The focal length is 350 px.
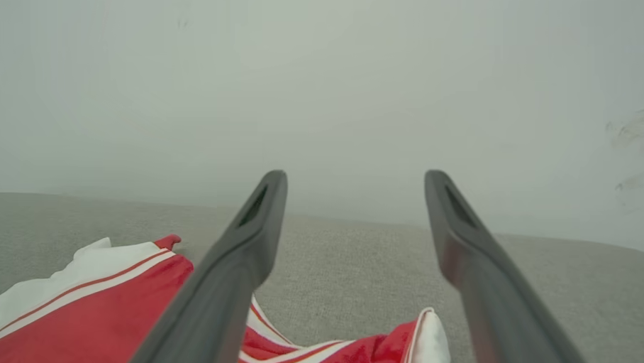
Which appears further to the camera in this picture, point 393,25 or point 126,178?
point 126,178

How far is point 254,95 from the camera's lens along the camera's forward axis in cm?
60.2

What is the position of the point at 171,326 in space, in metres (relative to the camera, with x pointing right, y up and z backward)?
(-0.027, -0.026, -0.066)

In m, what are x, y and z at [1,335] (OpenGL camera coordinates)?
(-0.219, -0.105, -0.249)

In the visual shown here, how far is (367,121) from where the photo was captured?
57.5cm

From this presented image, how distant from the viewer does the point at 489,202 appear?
0.58 meters

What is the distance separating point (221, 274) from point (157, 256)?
0.957ft

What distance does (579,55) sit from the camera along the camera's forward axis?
1.530 ft

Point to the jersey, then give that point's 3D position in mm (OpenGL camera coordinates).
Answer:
(111, 329), at (-145, -102, -253)

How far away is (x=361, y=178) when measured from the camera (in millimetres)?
616

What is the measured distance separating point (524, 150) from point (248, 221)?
569 mm

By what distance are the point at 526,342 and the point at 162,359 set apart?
6.2 centimetres

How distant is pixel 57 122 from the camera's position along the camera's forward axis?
717mm

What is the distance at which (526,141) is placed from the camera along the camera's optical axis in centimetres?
53.0

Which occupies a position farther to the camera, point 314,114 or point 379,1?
point 314,114

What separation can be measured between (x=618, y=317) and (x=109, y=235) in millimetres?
547

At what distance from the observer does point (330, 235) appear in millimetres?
431

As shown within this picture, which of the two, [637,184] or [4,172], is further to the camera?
[4,172]
